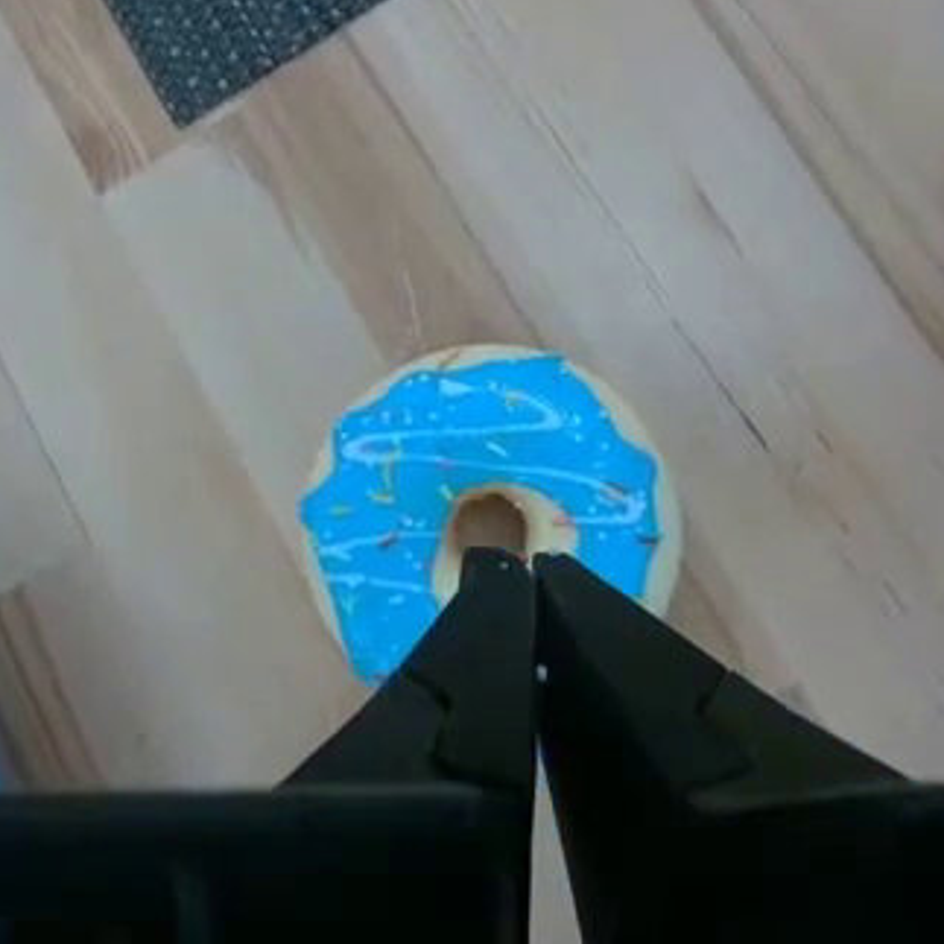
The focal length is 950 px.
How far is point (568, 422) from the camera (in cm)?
20.0
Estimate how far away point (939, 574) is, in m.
0.214
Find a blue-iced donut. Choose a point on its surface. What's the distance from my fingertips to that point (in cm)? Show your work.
Where the fingertips would meet: pixel (531, 585), depth ~ 10.9 cm
Blue-iced donut: pixel (489, 419), depth ~ 20.2 cm
Ahead = object depth - fingertip depth = 20.2 - 10.9 = 9.3 cm
Right of the fingertips ~ 0.0 cm
Down from the fingertips ~ -1.9 cm
Straight-line distance = sqrt(ahead**2 + right**2 + down**2) = sqrt(9.3**2 + 0.0**2 + (-1.9)**2) = 9.5 cm
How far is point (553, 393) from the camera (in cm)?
20.2
